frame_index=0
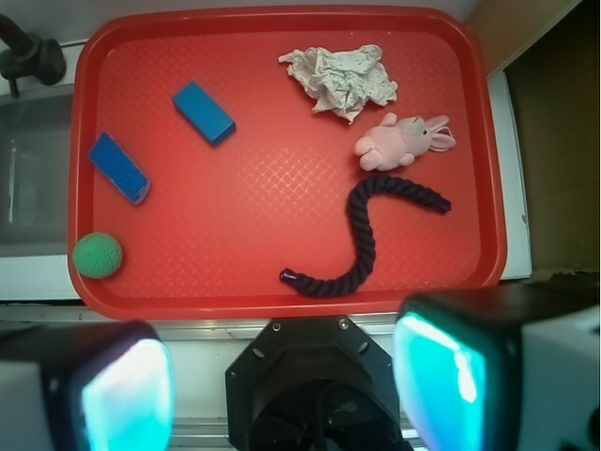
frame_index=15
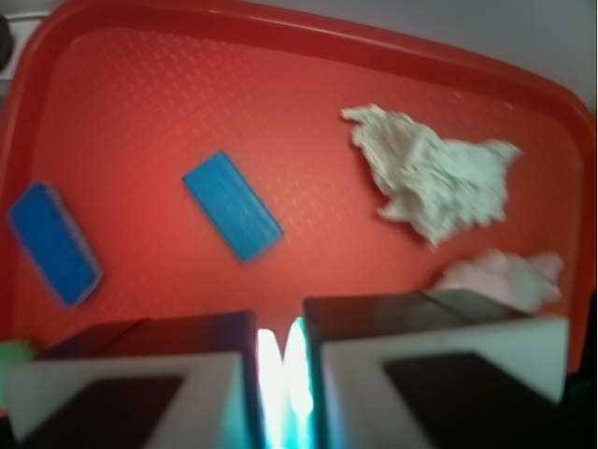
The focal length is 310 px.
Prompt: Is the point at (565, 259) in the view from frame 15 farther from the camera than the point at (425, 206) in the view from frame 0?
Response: No

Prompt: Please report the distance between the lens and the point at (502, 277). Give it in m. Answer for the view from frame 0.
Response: 0.297 metres

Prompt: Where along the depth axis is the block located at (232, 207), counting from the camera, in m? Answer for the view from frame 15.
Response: 0.176 metres

